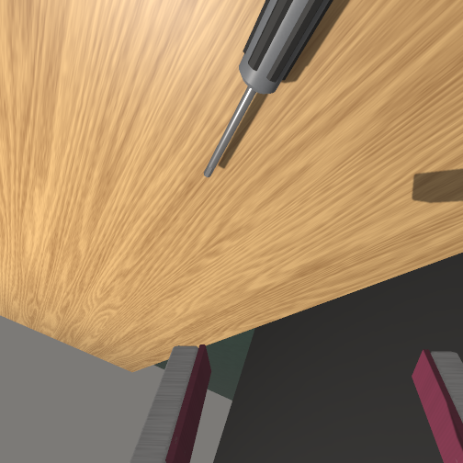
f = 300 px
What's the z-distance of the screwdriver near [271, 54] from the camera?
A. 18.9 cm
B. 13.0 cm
B. 13.0 cm

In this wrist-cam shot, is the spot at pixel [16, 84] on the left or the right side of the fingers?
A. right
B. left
B. left

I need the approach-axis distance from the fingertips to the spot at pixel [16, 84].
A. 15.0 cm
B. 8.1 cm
A. 15.0 cm

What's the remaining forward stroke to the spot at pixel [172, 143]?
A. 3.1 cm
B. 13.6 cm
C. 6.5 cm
B. 13.6 cm

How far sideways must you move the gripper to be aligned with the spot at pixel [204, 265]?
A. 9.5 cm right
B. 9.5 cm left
B. 9.5 cm left

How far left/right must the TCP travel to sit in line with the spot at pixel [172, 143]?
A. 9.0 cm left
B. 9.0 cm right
A. 9.0 cm left

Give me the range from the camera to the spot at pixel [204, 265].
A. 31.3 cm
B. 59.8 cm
A. 31.3 cm

